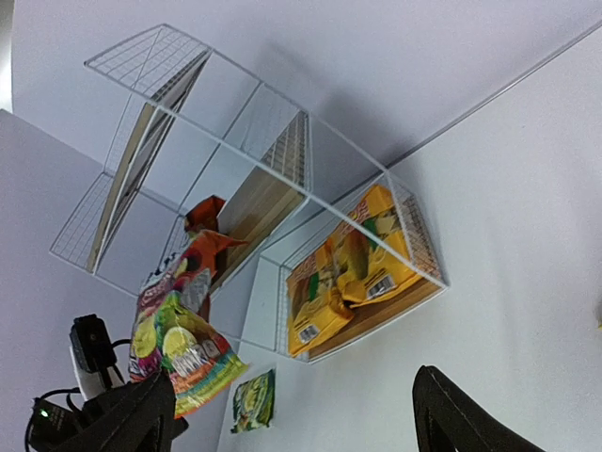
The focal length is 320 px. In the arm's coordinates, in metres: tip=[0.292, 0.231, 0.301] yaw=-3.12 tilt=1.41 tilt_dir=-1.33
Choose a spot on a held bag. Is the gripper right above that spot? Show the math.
Held bag: at (179, 348)
Where the gripper would land: (540, 414)
Offset right in the image ≈ -0.102 m
Offset up in the image ≈ 0.050 m
Image right, in the arm's axes = (cos(yaw), sin(yaw)) = (cos(-3.12), sin(-3.12)) = (-1.000, -0.022)
Image up, in the arm's axes = (-sin(yaw), cos(yaw)) = (0.022, -1.000)
Move = offset right × image right + offset up × image up = -0.102 × (-1.000, -0.022) + 0.050 × (0.022, -1.000) = (0.103, -0.048) m
Goal = tip + move = (0.292, 0.231) + (0.103, -0.048) = (0.395, 0.183) m
Length of the move = √(0.103² + (-0.048)²) = 0.114 m
Lined up (within 0.02 m)? 0.114 ≥ 0.02, so no
